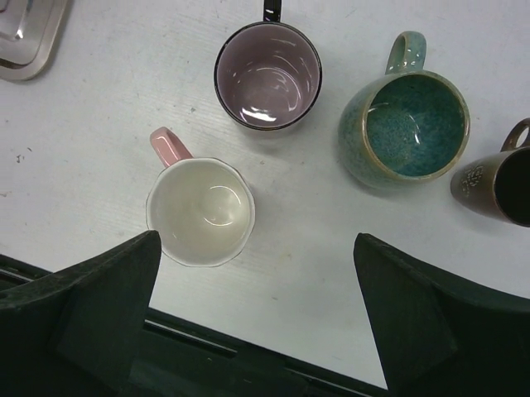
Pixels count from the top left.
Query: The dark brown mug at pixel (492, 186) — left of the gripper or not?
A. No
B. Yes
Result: A
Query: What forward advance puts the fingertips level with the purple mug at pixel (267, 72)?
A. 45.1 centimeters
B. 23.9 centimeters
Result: B
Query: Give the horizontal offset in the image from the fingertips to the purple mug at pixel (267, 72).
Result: 0.8 centimeters right.
